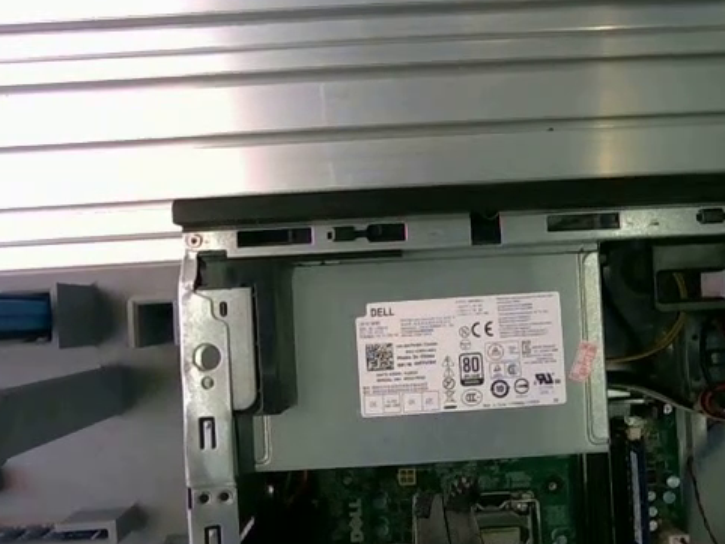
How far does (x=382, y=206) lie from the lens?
212 mm

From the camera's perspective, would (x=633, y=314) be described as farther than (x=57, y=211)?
No

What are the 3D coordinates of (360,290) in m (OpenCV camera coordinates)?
(-0.001, 0.007, 0.222)

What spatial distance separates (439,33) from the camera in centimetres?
38.6

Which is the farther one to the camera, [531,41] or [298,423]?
[531,41]

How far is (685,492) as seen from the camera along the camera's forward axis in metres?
0.348

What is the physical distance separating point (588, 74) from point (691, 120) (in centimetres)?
7.4

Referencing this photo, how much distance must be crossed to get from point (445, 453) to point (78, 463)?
0.872 feet

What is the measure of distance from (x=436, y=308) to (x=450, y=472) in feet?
0.565

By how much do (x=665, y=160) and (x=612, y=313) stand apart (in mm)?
108

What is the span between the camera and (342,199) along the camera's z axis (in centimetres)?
21.2

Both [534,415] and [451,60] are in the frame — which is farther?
[451,60]

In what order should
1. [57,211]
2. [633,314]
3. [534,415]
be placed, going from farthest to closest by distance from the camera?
1. [57,211]
2. [633,314]
3. [534,415]

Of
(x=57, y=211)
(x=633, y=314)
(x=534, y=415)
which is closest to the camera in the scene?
(x=534, y=415)

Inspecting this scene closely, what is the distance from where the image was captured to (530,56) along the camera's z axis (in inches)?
15.07

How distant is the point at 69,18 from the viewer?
1.308 feet

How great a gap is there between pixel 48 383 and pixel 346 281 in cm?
18.0

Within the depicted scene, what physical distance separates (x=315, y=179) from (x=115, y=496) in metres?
0.234

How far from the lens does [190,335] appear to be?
212 millimetres

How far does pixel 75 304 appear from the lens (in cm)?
36.3

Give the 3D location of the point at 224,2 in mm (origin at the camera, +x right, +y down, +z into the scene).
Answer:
(-88, -175, 394)

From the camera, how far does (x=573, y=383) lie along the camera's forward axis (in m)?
0.217

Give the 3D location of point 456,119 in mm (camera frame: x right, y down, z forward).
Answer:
(61, -99, 383)
